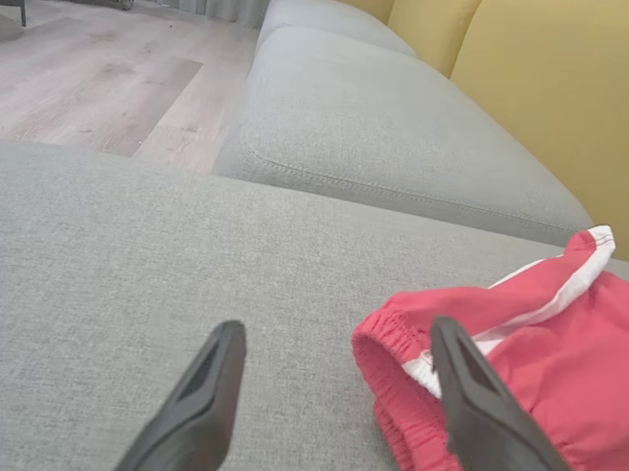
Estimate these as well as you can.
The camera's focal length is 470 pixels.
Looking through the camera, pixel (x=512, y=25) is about 1.22 m away.
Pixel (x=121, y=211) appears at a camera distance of 0.34 m.
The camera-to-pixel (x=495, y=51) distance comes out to 1.28 m.
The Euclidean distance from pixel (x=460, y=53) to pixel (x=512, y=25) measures 0.30 m.
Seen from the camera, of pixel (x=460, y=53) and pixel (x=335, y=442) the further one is pixel (x=460, y=53).
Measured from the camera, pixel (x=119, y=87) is 1.73 m away.
